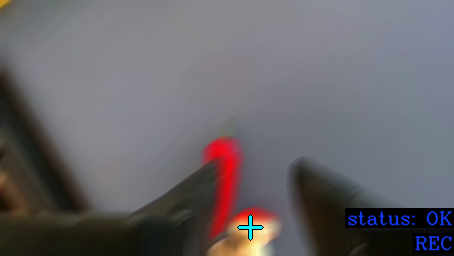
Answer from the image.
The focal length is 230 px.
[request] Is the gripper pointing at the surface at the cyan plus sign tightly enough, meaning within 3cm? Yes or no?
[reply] no
